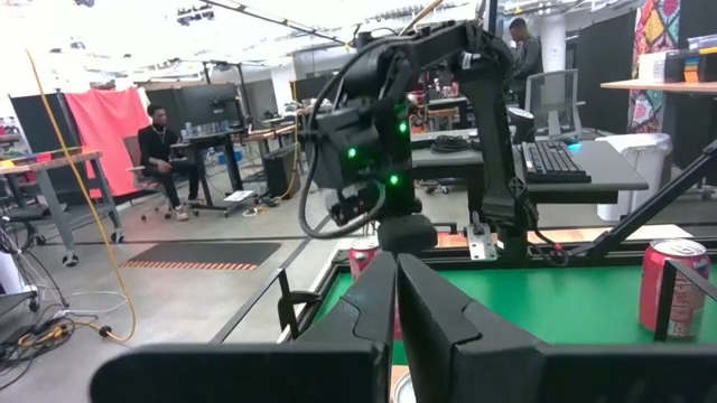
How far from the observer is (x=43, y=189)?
3385 mm

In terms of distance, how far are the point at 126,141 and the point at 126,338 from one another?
3.356 m

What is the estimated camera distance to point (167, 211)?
15.560ft

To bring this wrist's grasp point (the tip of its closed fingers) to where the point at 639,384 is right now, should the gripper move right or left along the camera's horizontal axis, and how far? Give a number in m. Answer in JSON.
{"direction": "right", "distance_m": 0.017}

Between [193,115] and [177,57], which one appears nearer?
[193,115]

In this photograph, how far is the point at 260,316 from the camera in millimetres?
2136

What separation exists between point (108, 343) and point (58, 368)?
241mm

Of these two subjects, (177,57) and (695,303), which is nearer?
(695,303)

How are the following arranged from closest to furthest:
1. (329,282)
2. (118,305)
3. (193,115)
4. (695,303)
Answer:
(695,303), (329,282), (118,305), (193,115)

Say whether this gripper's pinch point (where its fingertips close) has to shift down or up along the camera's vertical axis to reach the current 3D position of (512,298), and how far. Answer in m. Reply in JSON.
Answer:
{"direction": "down", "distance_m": 0.139}

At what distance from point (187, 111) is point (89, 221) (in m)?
1.959

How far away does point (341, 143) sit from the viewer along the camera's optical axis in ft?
1.173

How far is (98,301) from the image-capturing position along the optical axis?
267.9 centimetres

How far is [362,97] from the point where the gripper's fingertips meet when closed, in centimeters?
31.8

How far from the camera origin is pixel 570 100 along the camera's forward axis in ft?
11.801

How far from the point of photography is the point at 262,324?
206.4 cm

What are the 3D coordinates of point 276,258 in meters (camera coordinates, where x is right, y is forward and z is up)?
(-0.708, 3.005, -0.440)

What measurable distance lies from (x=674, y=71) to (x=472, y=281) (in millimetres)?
2615

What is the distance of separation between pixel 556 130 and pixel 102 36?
19.067 ft

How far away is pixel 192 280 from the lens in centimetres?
280.9

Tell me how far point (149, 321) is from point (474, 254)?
2.358m

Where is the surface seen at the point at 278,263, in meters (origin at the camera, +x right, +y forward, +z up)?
(-0.661, 2.883, -0.467)

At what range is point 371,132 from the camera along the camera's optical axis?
385 millimetres

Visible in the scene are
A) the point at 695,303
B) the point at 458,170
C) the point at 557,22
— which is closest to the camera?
the point at 695,303

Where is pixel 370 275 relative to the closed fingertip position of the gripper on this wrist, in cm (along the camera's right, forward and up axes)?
(-0.8, -2.3, 0.2)

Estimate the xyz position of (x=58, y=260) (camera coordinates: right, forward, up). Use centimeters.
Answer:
(-302.4, 358.2, -55.3)

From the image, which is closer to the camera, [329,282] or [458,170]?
[329,282]
